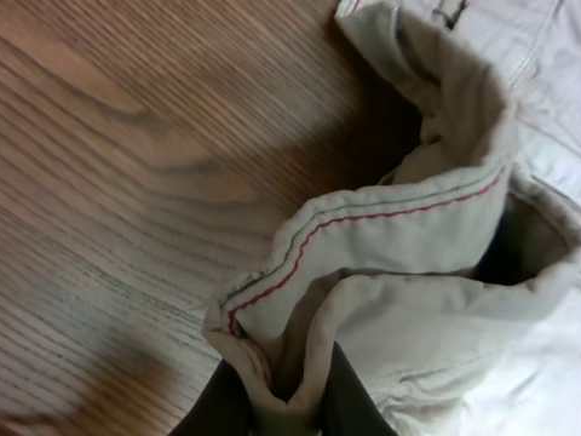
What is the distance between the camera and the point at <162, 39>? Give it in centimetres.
Approx. 18.1 cm.
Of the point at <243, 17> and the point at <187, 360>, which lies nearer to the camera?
The point at <243, 17>.
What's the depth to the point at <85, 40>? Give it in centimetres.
Approx. 17.8 cm.
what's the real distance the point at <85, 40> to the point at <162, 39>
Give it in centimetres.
Approx. 3.5 cm.
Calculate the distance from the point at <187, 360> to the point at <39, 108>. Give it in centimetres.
Approx. 14.5 cm.
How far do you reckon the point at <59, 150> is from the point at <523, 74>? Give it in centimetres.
Approx. 23.3 cm.
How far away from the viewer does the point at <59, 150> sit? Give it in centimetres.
Approx. 18.5 cm.
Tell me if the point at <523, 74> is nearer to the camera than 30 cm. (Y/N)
Y.
